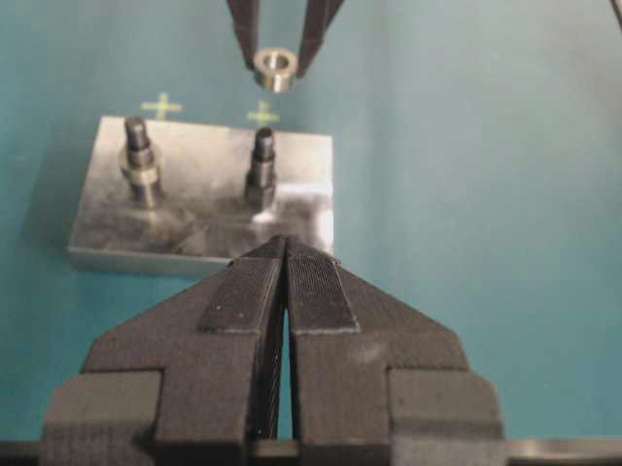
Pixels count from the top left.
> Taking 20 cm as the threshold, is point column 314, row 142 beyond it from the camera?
Yes.
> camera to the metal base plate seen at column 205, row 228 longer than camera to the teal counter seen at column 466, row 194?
No.
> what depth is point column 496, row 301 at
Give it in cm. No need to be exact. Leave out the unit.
38
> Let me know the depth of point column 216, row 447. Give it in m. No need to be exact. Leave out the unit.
0.07
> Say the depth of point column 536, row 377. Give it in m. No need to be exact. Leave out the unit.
0.35
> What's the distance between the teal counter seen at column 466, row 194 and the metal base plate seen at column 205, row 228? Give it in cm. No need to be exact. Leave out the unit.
18
